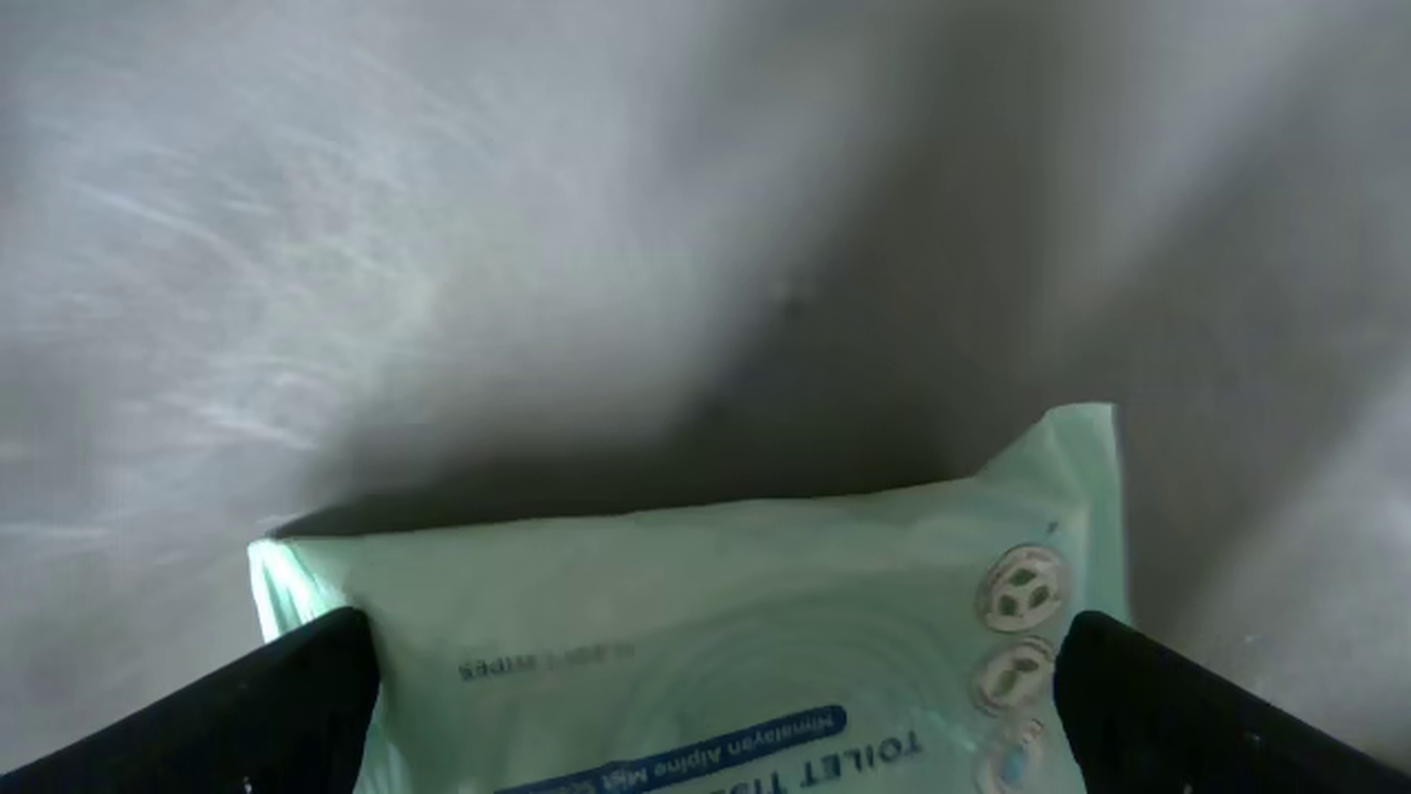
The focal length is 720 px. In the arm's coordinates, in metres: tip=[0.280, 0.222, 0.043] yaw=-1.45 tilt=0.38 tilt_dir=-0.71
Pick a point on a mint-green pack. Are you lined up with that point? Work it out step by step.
Mint-green pack: pixel (752, 647)
Where the gripper would land: (703, 650)
Gap right in the picture ≈ 0.007 m
Gap up in the picture ≈ -0.001 m
Picture right, in the arm's axes = (cos(yaw), sin(yaw)) = (cos(-1.45), sin(-1.45)) = (0.121, -0.993)
Picture up, in the arm's axes = (-sin(yaw), cos(yaw)) = (0.993, 0.121)
Move = gap right × picture right + gap up × picture up = 0.007 × (0.121, -0.993) + (-0.001) × (0.993, 0.121) = (0.000, -0.007) m
Target = tip + move = (0.280, 0.222) + (0.000, -0.007) = (0.280, 0.215) m
Length of the move = √(0.000² + (-0.007)²) = 0.007 m
Lined up (within 0.02 m)? 0.007 < 0.02, so yes
